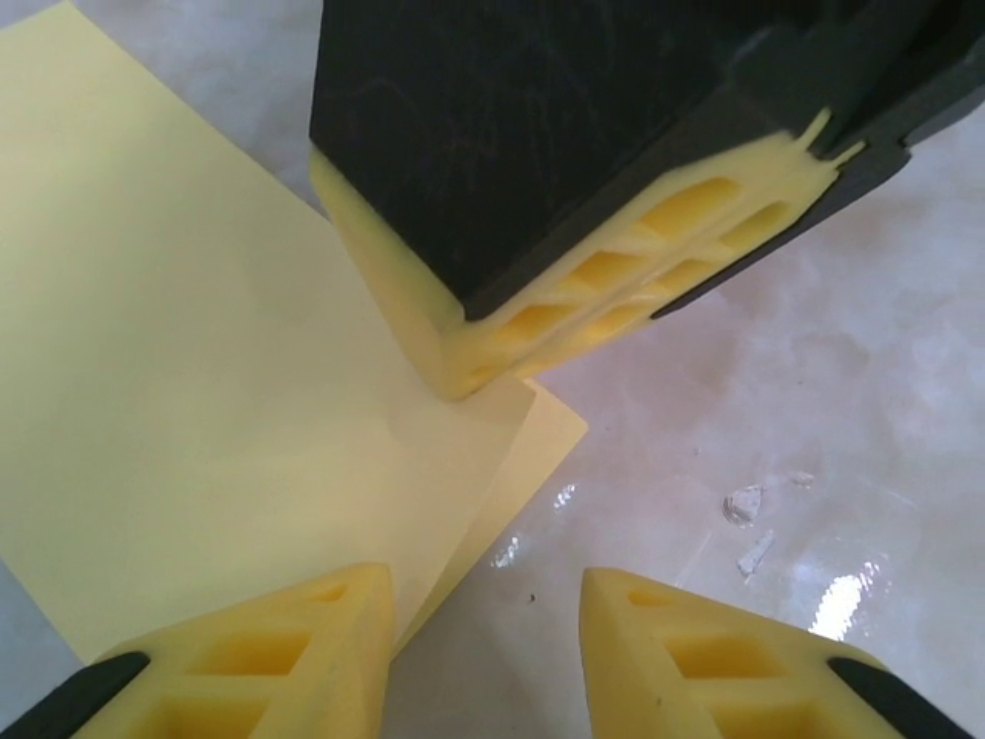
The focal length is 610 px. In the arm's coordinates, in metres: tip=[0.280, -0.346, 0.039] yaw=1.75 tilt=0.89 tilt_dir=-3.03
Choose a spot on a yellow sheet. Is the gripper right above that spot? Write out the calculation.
Yellow sheet: at (223, 434)
Spot straight below the gripper: (476, 606)
Offset right in the image ≈ -0.054 m
Offset up in the image ≈ 0.034 m
Image right, in the arm's axes = (cos(yaw), sin(yaw)) = (cos(1.75), sin(1.75)) = (-0.178, 0.984)
Image up, in the arm's axes = (-sin(yaw), cos(yaw)) = (-0.984, -0.178)
Move = offset right * image right + offset up * image up = -0.054 * (-0.178, 0.984) + 0.034 * (-0.984, -0.178) = (-0.024, -0.059) m
New position = tip + move = (0.280, -0.346) + (-0.024, -0.059) = (0.256, -0.405) m
Distance to move = sqrt((-0.024)^2 + (-0.059)^2) = 0.064 m
Lined up (within 0.02 m)? 0.064 >= 0.02, so no
